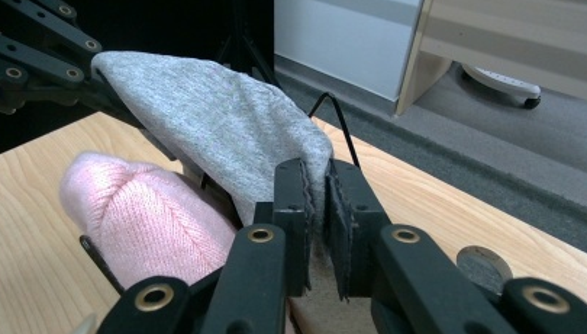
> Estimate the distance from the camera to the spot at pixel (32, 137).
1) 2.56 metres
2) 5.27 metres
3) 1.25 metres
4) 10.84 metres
3)
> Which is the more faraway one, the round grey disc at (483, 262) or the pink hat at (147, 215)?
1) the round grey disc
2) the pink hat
1)
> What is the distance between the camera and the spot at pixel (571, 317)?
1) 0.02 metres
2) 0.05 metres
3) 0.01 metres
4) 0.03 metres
2)
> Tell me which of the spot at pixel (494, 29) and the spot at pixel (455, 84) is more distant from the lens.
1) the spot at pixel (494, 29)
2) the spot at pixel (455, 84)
2)
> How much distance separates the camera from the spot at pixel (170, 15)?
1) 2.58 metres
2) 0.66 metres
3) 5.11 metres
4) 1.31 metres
4)
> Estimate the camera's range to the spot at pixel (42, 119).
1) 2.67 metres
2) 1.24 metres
2)
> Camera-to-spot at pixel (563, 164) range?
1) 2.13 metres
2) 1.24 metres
2)
